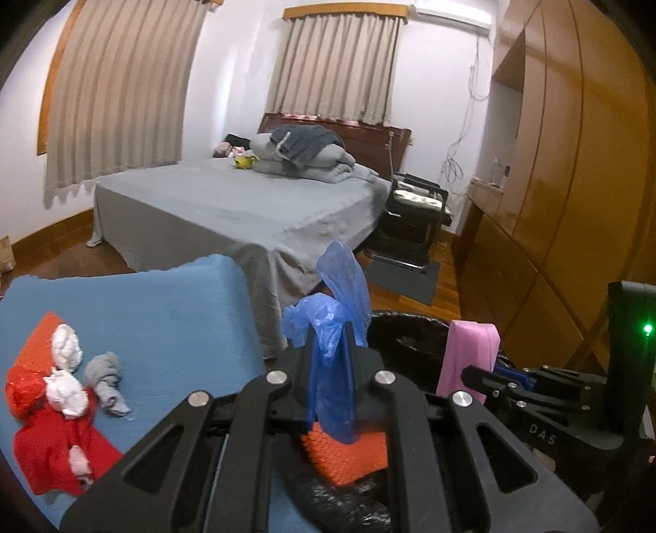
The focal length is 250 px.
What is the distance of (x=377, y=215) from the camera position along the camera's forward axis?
6.342 feet

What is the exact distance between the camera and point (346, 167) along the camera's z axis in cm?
187.5

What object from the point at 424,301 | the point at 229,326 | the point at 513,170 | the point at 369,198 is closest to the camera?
the point at 229,326

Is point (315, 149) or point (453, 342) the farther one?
point (315, 149)

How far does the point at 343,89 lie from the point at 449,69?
1157 millimetres

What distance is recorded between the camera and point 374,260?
177.5 centimetres

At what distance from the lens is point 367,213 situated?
1683 millimetres

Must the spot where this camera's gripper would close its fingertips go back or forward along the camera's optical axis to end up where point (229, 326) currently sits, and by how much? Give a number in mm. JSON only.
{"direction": "forward", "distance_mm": 187}

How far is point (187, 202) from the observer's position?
89.3cm

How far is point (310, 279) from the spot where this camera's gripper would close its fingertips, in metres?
0.917

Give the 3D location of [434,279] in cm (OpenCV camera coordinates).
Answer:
(74.7, 7.2, 170.6)

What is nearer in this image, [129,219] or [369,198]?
[129,219]

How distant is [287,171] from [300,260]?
100.8 centimetres

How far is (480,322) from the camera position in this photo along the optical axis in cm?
101.6

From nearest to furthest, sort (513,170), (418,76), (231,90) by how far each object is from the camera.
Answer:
(513,170), (418,76), (231,90)

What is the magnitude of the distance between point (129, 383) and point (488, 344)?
1.145ft

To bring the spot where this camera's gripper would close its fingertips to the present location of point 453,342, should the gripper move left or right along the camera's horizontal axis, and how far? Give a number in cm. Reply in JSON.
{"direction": "right", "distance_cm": 9.6}

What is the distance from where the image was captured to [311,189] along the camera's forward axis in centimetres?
137.8

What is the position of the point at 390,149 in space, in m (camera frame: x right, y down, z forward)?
(0.567, -1.142, 2.175)

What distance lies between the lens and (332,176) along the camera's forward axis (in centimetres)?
164.7

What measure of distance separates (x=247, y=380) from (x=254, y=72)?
11.857ft

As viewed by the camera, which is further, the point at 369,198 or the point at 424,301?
the point at 369,198

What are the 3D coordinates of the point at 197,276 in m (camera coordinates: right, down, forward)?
(-0.231, 0.014, 0.394)

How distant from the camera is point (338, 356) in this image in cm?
11.3

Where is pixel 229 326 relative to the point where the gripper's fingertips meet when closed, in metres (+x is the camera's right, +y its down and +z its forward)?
(-0.137, 0.043, 0.187)

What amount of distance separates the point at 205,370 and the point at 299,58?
318.6cm

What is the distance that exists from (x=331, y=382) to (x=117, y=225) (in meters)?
1.670
